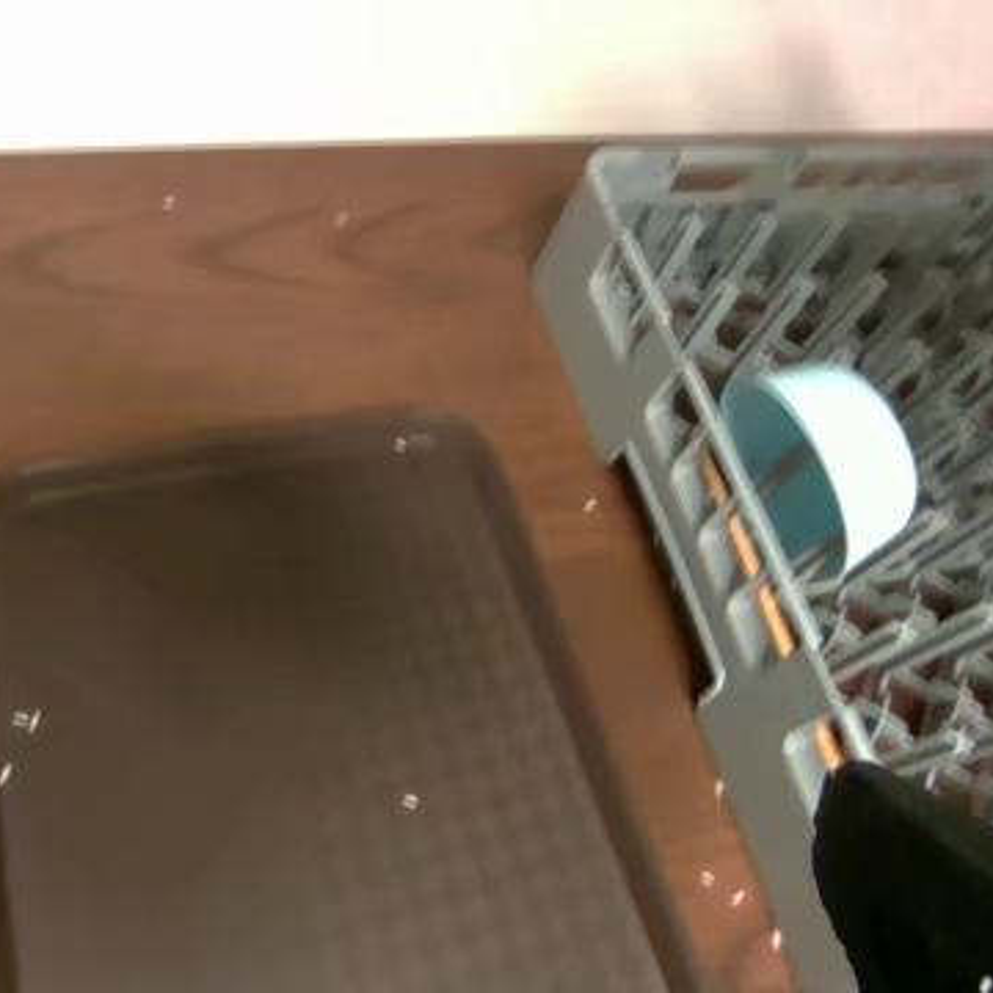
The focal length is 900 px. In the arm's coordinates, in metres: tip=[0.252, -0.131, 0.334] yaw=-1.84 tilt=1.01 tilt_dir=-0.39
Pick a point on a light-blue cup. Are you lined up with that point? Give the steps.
Light-blue cup: pixel (815, 428)
Spot straight below the gripper: (227, 975)
Offset right in the image ≈ 0.241 m
Offset up in the image ≈ 0.225 m
Image right, in the arm's axes = (cos(yaw), sin(yaw)) = (cos(-1.84), sin(-1.84)) = (-0.266, -0.964)
Image up, in the arm's axes = (-sin(yaw), cos(yaw)) = (0.964, -0.266)
Move = offset right × image right + offset up × image up = 0.241 × (-0.266, -0.964) + 0.225 × (0.964, -0.266) = (0.153, -0.292) m
Goal = tip + move = (0.252, -0.131) + (0.153, -0.292) = (0.405, -0.423) m
Distance to move = √(0.153² + (-0.292)²) = 0.330 m
Lined up (within 0.02 m)? 0.330 ≥ 0.02, so no
